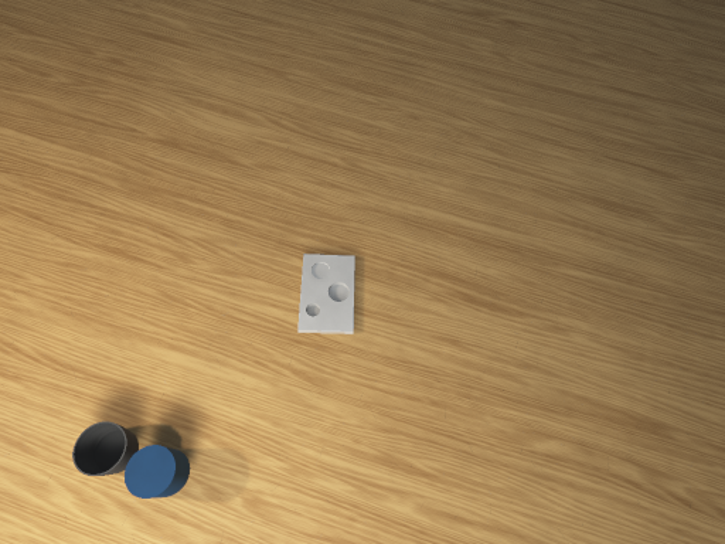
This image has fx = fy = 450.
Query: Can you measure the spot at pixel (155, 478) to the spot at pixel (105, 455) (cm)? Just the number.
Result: 8.1
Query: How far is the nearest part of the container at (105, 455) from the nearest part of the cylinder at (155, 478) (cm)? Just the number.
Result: 1.1
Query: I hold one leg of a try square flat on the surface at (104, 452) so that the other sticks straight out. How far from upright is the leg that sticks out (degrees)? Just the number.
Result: 1
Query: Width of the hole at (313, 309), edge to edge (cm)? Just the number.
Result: 1.6
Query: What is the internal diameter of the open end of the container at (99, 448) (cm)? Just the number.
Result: 4.3
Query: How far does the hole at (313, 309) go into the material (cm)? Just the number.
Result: 0.7
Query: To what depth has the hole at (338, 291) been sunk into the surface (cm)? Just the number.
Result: 0.7
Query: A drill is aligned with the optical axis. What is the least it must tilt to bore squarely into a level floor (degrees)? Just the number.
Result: 26
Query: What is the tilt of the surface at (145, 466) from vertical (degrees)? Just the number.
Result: 90
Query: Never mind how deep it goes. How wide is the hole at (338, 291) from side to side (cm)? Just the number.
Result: 2.5
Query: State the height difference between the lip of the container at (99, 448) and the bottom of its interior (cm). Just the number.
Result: 3.3
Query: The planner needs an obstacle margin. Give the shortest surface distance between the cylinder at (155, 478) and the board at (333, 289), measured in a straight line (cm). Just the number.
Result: 16.3
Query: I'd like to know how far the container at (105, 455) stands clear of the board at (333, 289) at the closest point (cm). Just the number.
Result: 18.6
